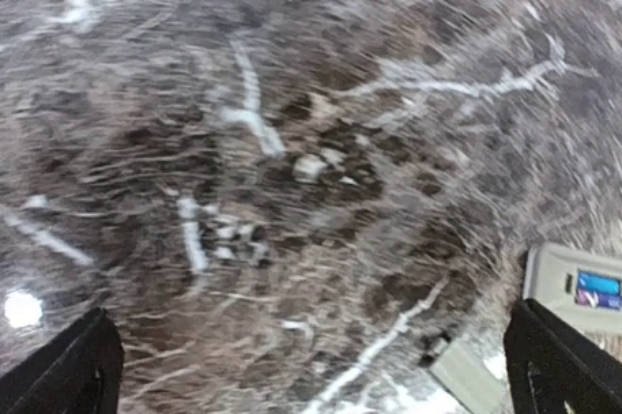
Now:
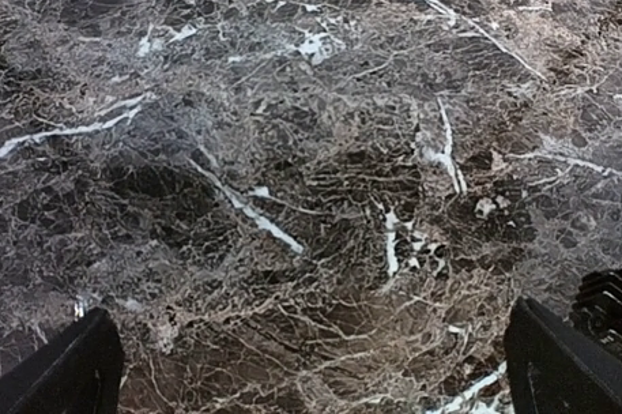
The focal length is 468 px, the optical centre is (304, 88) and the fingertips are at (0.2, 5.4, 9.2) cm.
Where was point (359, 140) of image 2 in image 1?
[137, 116]
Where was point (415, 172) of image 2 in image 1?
[208, 140]
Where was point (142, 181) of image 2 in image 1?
out of view
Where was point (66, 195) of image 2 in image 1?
out of view
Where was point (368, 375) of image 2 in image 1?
[196, 393]
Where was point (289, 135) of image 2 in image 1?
[53, 128]
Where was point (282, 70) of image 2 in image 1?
[43, 50]
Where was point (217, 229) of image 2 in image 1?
out of view
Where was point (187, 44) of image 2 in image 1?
out of view
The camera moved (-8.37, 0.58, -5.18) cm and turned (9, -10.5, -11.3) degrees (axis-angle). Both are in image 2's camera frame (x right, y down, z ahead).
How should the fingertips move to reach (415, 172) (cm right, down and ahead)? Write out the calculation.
Same point in image 1: (208, 140)
Lens distortion: small
Without the rotation = (208, 140) rotated by (-9, 10.5, 11.3) degrees = (278, 202)
Disparity in x = 278 - 415 = -137 px
Pixels from centre = 278 - 304 = -26 px
Depth = (focal length * move right - pixels from centre * move ahead) / disparity = (468 * (-8.37) - (-26) * (-5.18)) / (-137) = (-3917.16 - 134.68) / (-137) = -4051.84 / (-137) = 29.6 cm
Right of the camera ≈ 7.3 cm
Down from the camera ≈ 5.4 cm
Offset = (right, down, depth) - fingertips = (7.3, 5.4, 29.6) - (0.2, 5.4, 9.2) = (7.1, 0.0, 20.4) cm
Between the fingers? no
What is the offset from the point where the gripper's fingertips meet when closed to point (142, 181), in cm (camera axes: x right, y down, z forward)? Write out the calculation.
Same point in image 1: out of view, so can't triangulate
Estimated depth ≈ 26.0 cm
Right of the camera ≈ -9.5 cm
Down from the camera ≈ 5.4 cm
Offset = (right, down, depth) - fingertips = (-9.5, 5.4, 26.0) - (0.2, 5.4, 9.2) = (-9.7, 0.0, 16.8) cm
Between the fingers? no
